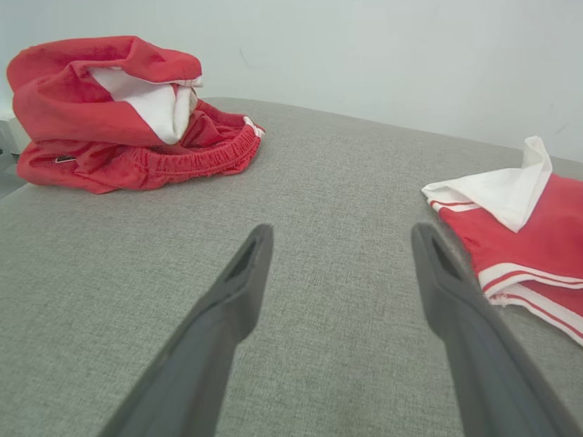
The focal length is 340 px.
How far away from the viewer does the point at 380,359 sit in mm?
185

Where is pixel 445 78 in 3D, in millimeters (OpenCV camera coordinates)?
(265, -244, 565)

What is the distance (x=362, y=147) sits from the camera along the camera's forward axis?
37.9cm

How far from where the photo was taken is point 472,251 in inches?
9.05

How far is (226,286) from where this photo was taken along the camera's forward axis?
8.7cm

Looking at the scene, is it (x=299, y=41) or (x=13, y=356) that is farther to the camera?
(x=299, y=41)

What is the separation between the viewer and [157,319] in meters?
0.21

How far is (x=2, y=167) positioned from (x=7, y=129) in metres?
0.09

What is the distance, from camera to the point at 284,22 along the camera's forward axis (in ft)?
1.97

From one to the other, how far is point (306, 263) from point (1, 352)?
177mm

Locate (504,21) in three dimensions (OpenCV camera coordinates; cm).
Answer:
(33.2, -31.1, 49.6)

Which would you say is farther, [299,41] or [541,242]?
[299,41]

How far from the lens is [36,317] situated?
21.4 cm

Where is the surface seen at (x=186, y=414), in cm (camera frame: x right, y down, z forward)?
(-1.8, 3.4, 6.0)

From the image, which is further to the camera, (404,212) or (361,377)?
(404,212)

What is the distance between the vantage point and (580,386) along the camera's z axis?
16.7 centimetres

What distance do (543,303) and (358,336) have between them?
0.409ft

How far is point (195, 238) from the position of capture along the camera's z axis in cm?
25.9

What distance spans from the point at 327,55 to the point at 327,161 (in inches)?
13.80

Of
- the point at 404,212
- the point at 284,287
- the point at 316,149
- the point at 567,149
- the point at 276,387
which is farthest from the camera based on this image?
the point at 567,149

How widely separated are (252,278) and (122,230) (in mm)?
211

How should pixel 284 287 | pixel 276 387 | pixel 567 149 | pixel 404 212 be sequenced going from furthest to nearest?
1. pixel 567 149
2. pixel 404 212
3. pixel 284 287
4. pixel 276 387

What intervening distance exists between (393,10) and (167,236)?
0.52 metres
